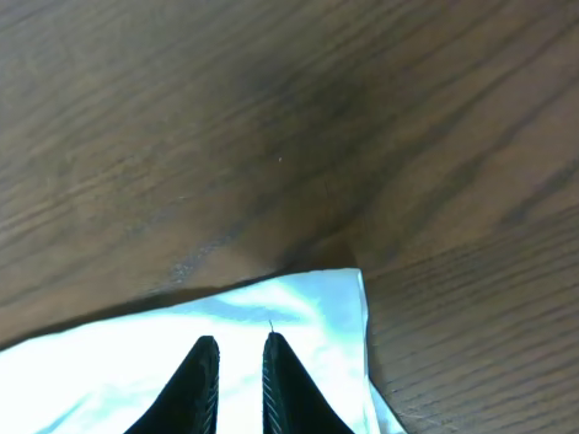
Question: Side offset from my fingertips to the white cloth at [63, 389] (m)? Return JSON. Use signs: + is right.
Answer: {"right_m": -0.085}

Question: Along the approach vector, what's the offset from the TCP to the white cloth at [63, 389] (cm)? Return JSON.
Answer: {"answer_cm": 6.6}

